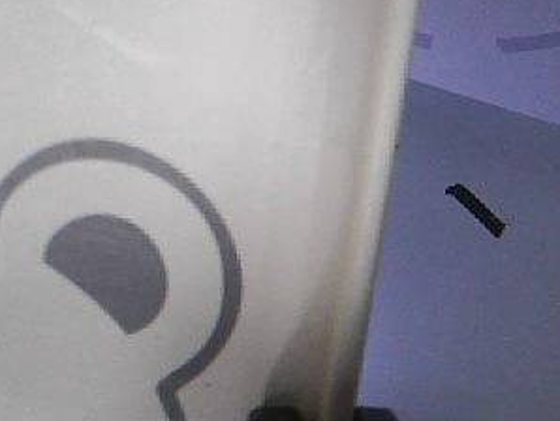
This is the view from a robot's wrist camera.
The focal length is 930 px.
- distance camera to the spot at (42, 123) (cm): 12.7
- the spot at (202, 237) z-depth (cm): 12.8
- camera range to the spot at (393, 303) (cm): 106.7
